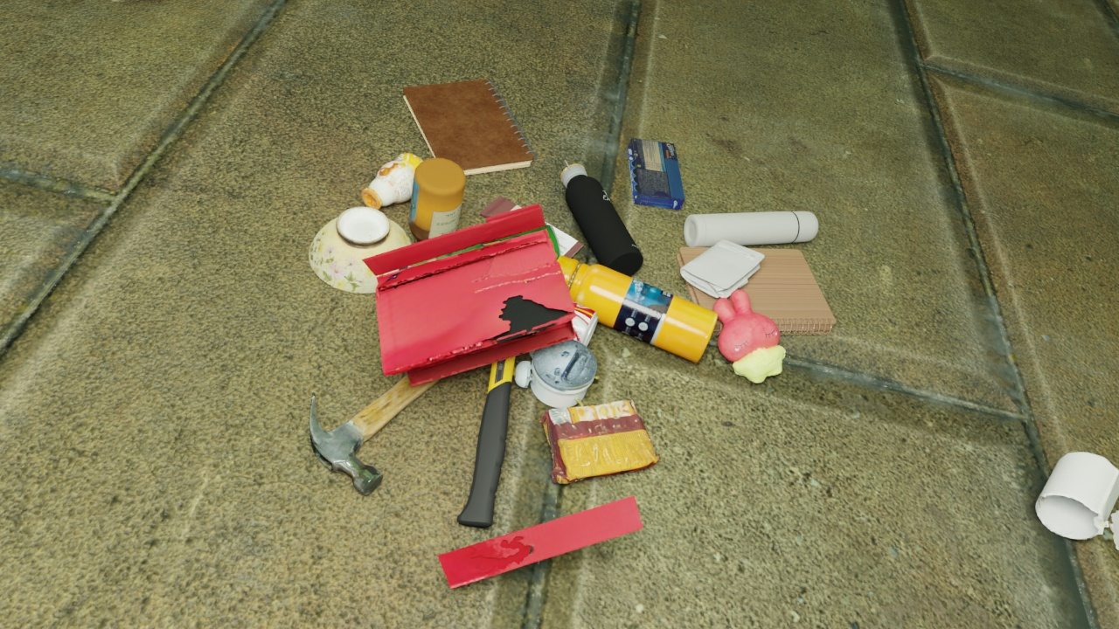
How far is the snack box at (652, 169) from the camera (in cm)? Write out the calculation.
Edge pixels: (656, 141), (656, 206)
Physical size across the line of sight ≈ 11.2 cm
Size in pixels = 206 − 141 = 65 px
Focal length ≈ 800 px
Depth = focal length × physical size / size in pixels = 800 × 11.2 / 65 = 137.8 cm
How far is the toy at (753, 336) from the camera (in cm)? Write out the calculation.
Edge pixels: (720, 298), (762, 382)
Physical size across the line of sight ≈ 13.1 cm
Size in pixels = √((762 − 720)² + (382 − 298)²) = 94 px
Depth = focal length × physical size / size in pixels = 800 × 13.1 / 94 = 111.5 cm
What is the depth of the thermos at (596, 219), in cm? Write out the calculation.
Edge pixels: (566, 166), (631, 275)
Physical size across the line of sight ≈ 19.6 cm
Size in pixels = √((631 − 566)² + (275 − 166)²) = 127 px
Depth = focal length × physical size / size in pixels = 800 × 19.6 / 127 = 123.5 cm
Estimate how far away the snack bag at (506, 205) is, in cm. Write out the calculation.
Edge pixels: (488, 204), (580, 249)
Physical size across the line of sight ≈ 15.6 cm
Size in pixels = √((580 − 488)² + (249 − 204)²) = 102 px
Depth = focal length × physical size / size in pixels = 800 × 15.6 / 102 = 122.4 cm
